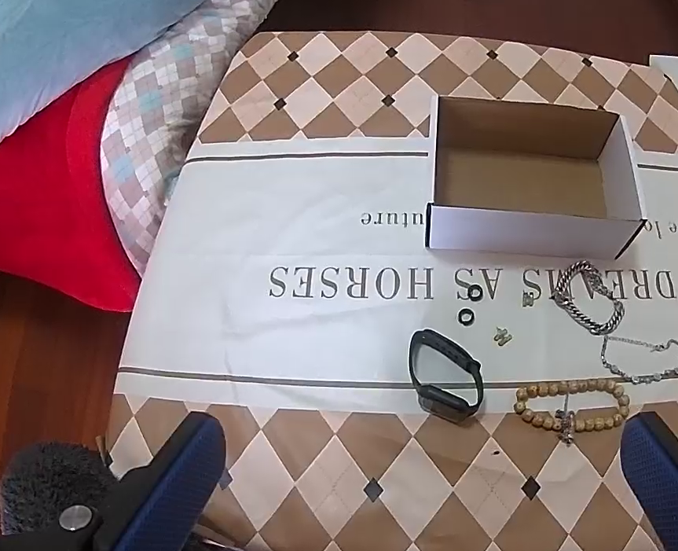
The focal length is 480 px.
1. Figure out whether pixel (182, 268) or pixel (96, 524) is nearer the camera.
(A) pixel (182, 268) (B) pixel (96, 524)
B
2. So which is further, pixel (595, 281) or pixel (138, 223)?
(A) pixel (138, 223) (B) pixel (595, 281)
A
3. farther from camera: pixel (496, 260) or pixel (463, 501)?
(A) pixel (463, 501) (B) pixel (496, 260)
B
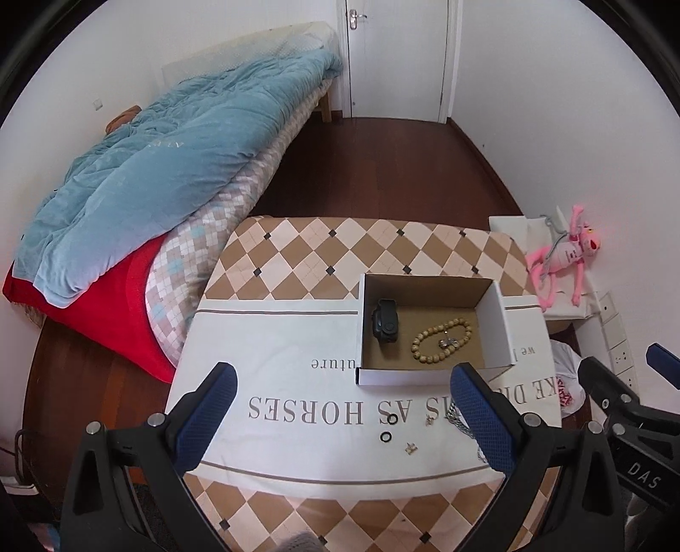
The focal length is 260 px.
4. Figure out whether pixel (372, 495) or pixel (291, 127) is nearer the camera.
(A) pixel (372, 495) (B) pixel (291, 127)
A
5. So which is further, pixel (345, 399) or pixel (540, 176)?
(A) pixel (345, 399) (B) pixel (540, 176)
B
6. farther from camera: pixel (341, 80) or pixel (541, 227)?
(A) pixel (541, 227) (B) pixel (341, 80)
B
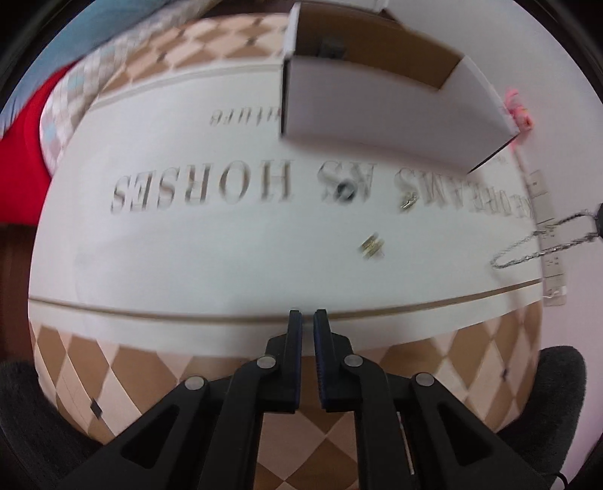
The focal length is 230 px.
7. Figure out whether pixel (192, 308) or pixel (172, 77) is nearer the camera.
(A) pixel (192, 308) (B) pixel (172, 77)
A
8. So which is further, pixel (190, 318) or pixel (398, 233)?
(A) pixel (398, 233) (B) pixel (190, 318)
A
